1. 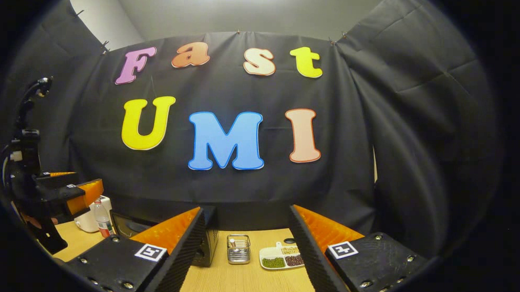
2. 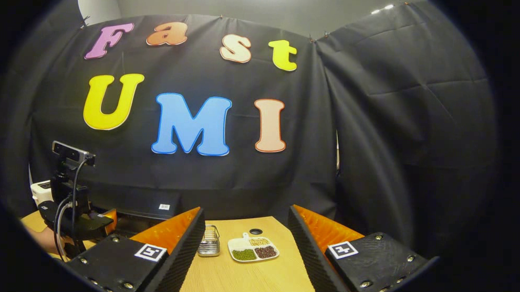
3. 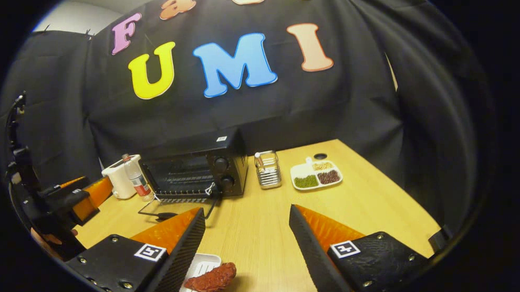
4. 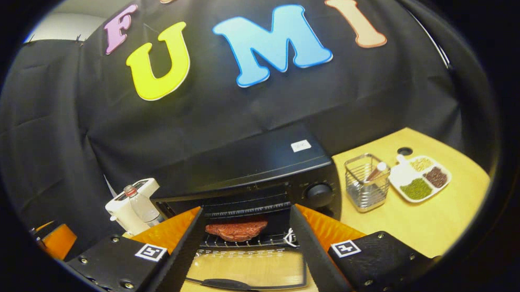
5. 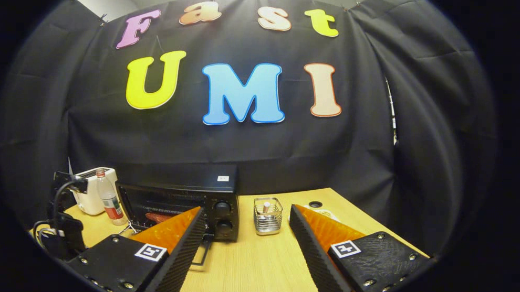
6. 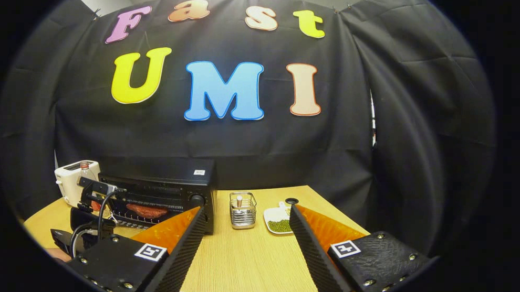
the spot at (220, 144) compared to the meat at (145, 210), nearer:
The meat at (145, 210)
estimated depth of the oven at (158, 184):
34cm
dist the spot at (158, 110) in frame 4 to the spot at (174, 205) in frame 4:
45cm
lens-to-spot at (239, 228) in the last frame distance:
42cm
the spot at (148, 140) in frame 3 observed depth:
77cm
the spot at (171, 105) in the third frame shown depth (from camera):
71cm
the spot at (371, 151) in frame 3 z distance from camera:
73cm
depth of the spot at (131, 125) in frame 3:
74cm
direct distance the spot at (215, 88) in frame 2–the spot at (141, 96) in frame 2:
35cm
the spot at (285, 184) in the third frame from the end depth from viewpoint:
22cm
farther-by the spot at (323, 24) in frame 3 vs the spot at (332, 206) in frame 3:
22cm
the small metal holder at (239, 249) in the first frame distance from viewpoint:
43cm
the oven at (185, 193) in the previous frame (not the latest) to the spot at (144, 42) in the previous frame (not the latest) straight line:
87cm
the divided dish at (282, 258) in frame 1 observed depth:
43cm
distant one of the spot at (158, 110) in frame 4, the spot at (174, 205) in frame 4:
The spot at (158, 110) in frame 4
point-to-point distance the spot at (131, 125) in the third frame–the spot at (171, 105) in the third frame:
31cm
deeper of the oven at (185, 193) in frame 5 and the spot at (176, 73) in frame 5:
The spot at (176, 73) in frame 5
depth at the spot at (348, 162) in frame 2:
80cm
